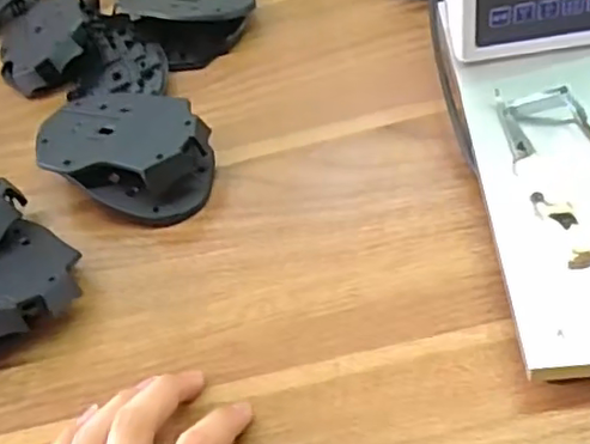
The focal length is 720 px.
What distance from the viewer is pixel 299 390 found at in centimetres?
32.8

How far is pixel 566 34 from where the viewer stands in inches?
16.46

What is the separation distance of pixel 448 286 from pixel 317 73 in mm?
206

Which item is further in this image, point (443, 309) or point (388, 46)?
point (388, 46)

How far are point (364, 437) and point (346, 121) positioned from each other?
8.81 inches

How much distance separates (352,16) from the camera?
540 millimetres

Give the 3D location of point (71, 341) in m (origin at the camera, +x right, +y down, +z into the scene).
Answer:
(-0.117, 0.063, 0.369)

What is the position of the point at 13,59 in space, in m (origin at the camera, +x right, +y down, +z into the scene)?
(-0.219, -0.126, 0.562)

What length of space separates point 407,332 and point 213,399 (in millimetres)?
98

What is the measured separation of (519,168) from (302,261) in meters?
0.118

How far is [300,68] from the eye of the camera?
0.512 metres

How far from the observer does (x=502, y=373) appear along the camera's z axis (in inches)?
12.49

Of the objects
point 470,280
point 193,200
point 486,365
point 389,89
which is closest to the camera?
point 486,365

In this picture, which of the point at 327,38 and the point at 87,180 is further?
the point at 327,38

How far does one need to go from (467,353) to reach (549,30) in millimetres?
197

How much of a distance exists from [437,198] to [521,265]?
8.1 centimetres

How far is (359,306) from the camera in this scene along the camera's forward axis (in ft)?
1.173

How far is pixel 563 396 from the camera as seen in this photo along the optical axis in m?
0.305

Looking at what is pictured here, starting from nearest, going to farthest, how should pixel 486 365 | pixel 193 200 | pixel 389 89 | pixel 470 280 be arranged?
pixel 486 365 → pixel 470 280 → pixel 193 200 → pixel 389 89

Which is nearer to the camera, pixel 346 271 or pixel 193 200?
pixel 346 271

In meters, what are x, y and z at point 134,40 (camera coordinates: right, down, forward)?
(-0.121, -0.137, 0.550)

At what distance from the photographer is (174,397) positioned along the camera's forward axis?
310 millimetres

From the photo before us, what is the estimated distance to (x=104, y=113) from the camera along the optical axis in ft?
1.504
